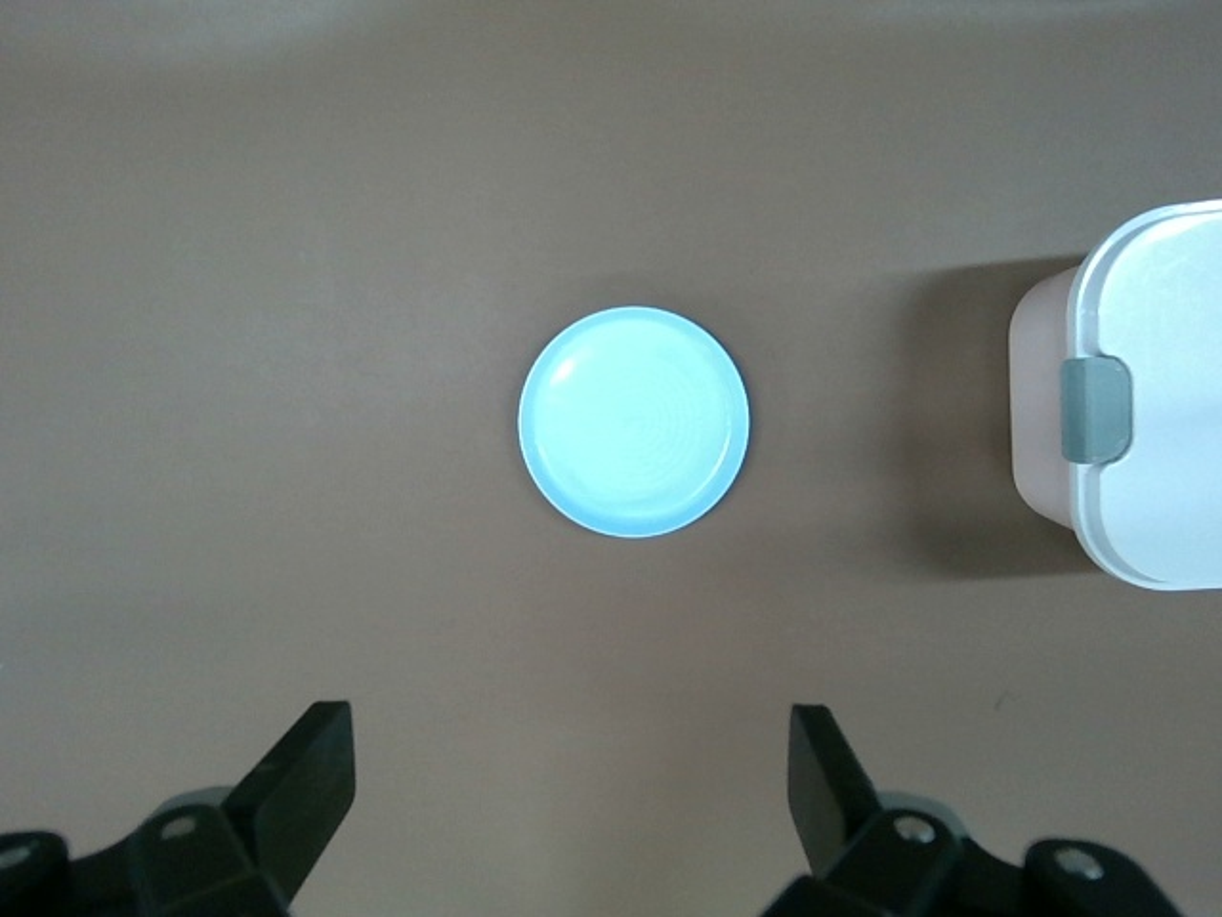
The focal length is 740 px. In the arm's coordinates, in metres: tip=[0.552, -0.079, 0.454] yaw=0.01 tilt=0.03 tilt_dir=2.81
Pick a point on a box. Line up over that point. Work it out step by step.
Box: pixel (1146, 421)
Where the gripper would land: (623, 500)
Gap right in the image: about 0.325 m
Gap up in the image: about 0.063 m
Image right, in the arm's axes = (cos(yaw), sin(yaw)) = (cos(0.01), sin(0.01)) = (1.000, 0.010)
Image up, in the arm's axes = (-sin(yaw), cos(yaw)) = (-0.010, 1.000)
Move = gap right * image right + gap up * image up = 0.325 * (1.000, 0.010) + 0.063 * (-0.010, 1.000) = (0.324, 0.066) m
Goal = tip + move = (0.552, -0.079) + (0.324, 0.066) = (0.876, -0.013) m
Length of the move = sqrt(0.324^2 + 0.066^2) = 0.331 m
Already lined up (within 0.02 m)? 0.331 >= 0.02, so no
